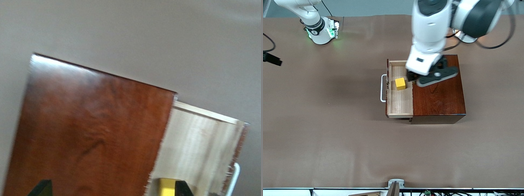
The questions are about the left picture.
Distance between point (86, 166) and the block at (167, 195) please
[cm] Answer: 16.3 cm
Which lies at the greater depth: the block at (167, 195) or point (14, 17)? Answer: point (14, 17)
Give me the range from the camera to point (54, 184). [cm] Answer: 36.5 cm
